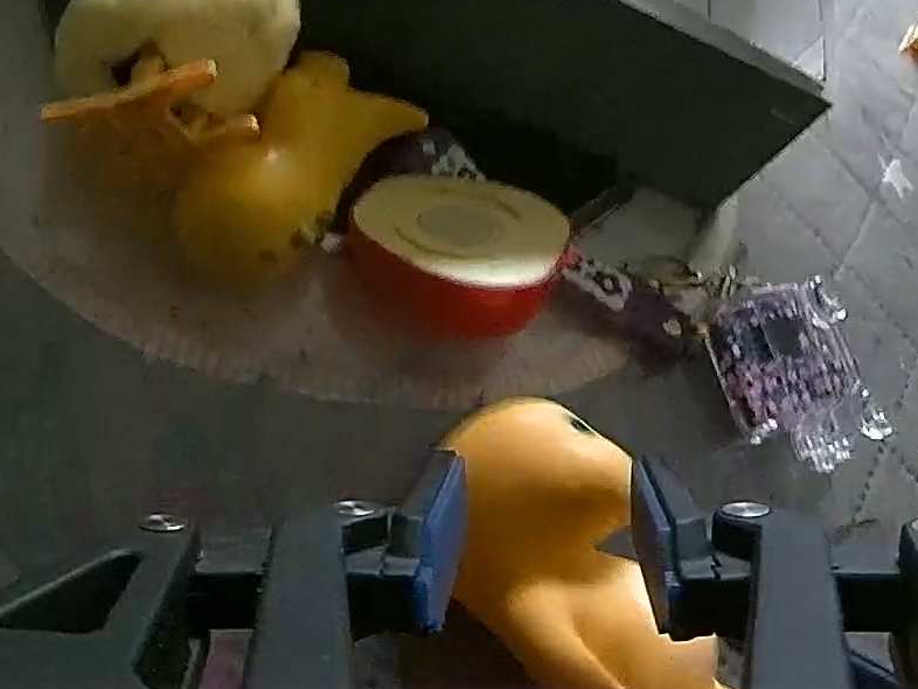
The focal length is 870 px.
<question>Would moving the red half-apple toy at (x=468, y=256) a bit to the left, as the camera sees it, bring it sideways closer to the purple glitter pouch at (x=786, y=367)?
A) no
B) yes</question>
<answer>A</answer>
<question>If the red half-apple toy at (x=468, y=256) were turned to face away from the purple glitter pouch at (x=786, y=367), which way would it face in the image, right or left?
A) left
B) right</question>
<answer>A</answer>
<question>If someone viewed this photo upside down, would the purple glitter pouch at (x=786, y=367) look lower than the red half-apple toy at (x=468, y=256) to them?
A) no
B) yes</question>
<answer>A</answer>
